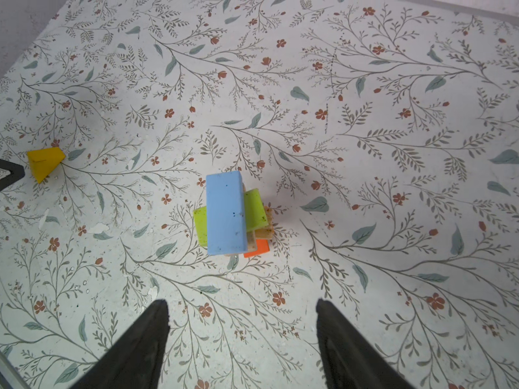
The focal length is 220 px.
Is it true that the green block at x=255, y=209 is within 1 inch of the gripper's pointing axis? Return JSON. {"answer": true}
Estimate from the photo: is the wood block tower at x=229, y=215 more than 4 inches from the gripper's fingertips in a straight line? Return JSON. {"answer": false}
